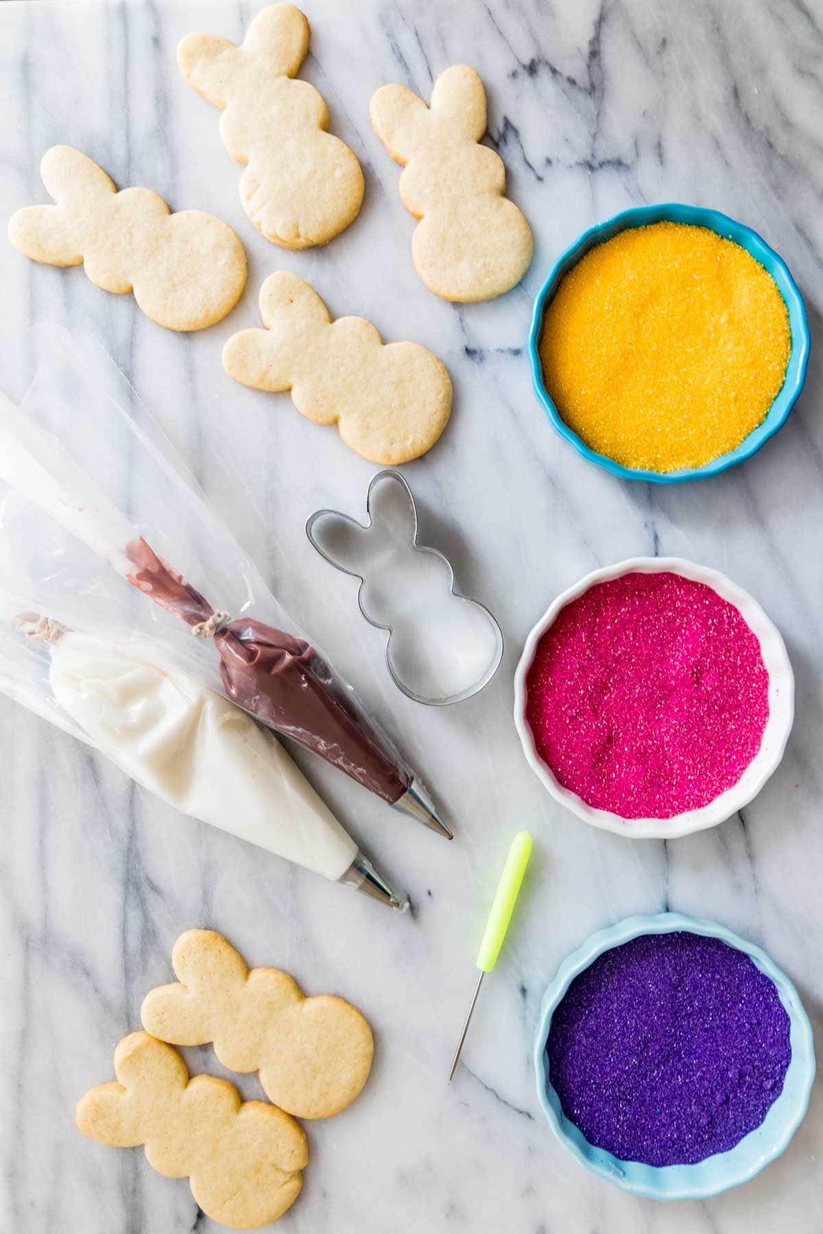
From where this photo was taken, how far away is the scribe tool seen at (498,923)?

around 20.9 in

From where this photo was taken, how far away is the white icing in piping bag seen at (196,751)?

around 20.4 in

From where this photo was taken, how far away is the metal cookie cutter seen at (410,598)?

around 21.1 in

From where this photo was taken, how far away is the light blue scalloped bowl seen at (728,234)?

around 20.3 in

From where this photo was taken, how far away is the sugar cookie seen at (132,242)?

around 21.1 in

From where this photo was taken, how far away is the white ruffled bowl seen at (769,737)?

around 20.3 in

